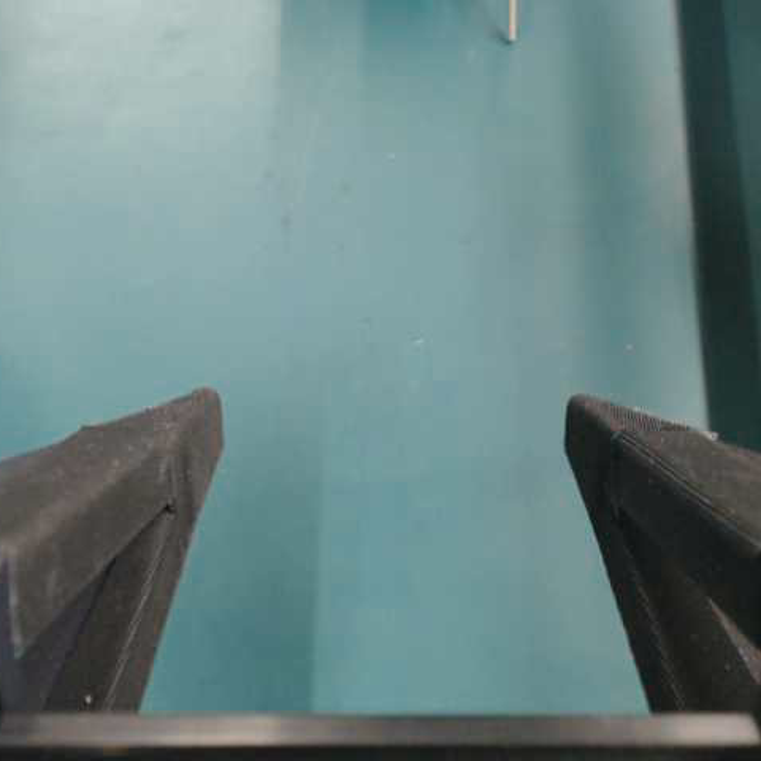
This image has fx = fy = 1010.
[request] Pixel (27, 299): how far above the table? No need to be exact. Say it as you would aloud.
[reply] zero centimetres
